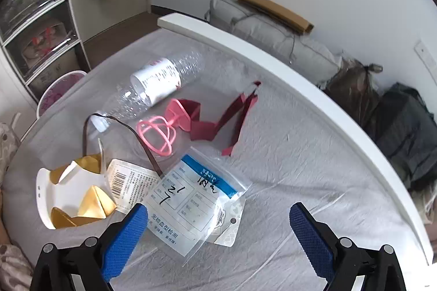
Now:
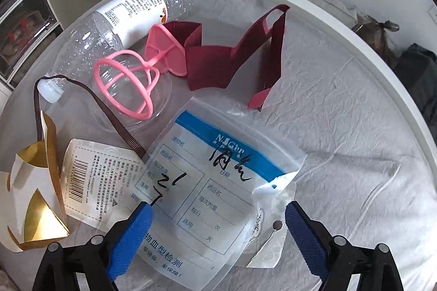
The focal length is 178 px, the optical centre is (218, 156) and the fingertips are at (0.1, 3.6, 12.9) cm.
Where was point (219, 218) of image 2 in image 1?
[200, 211]
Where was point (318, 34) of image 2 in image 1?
[286, 96]
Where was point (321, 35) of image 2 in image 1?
[288, 97]
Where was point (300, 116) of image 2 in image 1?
[255, 160]
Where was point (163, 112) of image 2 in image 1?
[175, 152]
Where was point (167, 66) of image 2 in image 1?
[179, 123]
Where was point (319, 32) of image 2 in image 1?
[287, 95]
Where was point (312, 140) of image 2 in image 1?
[262, 175]
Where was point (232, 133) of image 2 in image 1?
[211, 169]
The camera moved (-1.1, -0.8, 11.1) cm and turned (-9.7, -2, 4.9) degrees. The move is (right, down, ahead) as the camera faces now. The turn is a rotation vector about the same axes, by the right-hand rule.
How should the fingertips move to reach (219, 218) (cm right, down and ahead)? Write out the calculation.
Same point in image 1: (200, 211)
Lens distortion: small
Corrected for the turn = (200, 211) rotated by (9.7, 2, -4.9) degrees = (210, 180)
Parallax in y = 180 - 218 = -38 px
Pixels from centre = 180 - 156 = 24 px
Depth = (focal length * move down - pixels from centre * move ahead) / parallax = (178 * (-0.8) - 24 * 11.1) / (-38) = (-142.4 - 266.4) / (-38) = -408.8 / (-38) = 10.8 cm
Right of the camera ~ 0.1 cm
Down from the camera ~ 3.9 cm
From the fingertips = (right, down, depth) - fingertips = (0.1, 3.9, 10.8) - (0.1, 3.6, 12.9) = (0.0, 0.3, -2.1) cm
Between the fingers? yes
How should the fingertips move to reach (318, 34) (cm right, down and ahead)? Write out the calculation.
Same point in image 1: (286, 96)
Lens distortion: too large to triangulate
Depth ~ 17.9 cm
Right of the camera ~ 14.4 cm
Down from the camera ~ -17.6 cm
From the fingertips = (right, down, depth) - fingertips = (14.4, -17.6, 17.9) - (0.1, 3.6, 12.9) = (14.3, -21.2, 5.0) cm
Between the fingers? no
